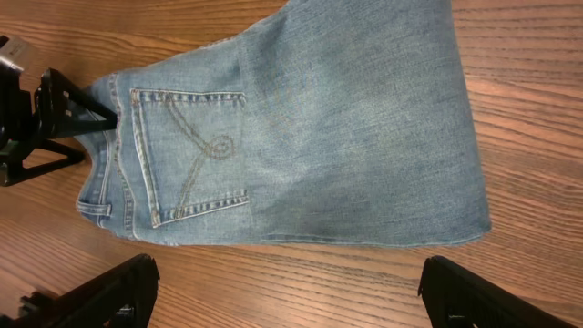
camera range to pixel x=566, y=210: 22.9 centimetres
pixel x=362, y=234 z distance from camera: 26.8 centimetres
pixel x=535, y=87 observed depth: 23.2 centimetres
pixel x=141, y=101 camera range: 32.3 centimetres
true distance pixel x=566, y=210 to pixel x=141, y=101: 40.4 centimetres
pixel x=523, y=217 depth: 23.7 centimetres
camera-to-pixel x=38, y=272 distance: 41.0 centimetres
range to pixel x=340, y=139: 26.6 centimetres
